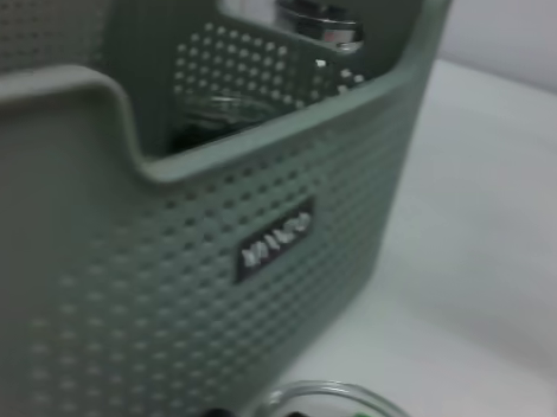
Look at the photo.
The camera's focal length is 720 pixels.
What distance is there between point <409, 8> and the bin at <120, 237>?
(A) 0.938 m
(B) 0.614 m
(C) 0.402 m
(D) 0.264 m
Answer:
D
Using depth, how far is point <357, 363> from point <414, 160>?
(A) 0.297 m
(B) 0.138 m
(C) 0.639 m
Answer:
A
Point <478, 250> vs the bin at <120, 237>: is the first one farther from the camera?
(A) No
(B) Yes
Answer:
B
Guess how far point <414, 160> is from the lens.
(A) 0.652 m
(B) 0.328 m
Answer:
A
